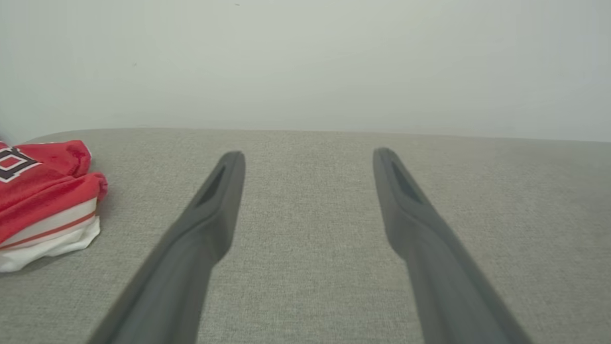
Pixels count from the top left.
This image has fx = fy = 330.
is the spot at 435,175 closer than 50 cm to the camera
Yes
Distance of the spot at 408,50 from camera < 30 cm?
No
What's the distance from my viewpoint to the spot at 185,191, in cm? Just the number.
34.5
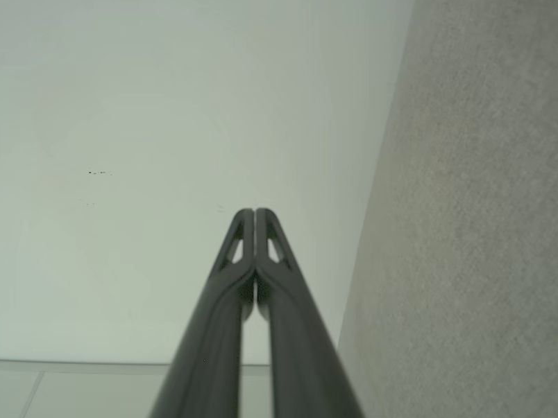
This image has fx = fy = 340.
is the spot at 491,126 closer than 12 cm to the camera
No
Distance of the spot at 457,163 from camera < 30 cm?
Yes
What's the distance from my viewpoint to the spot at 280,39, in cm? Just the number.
51.1
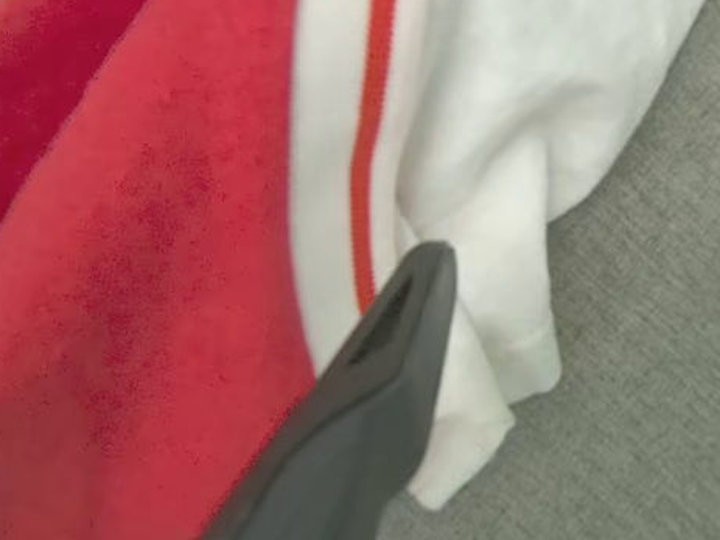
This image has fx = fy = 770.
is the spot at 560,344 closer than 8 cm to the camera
No
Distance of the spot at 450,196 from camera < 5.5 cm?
No
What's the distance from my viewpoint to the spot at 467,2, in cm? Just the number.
12.0
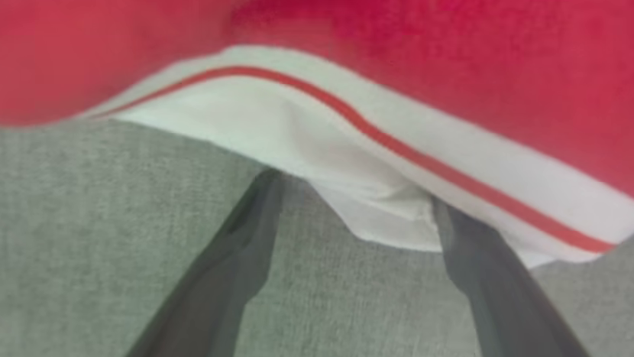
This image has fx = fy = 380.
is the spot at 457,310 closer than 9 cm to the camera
No
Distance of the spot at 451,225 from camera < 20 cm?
Yes
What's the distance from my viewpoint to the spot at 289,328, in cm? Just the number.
11.1
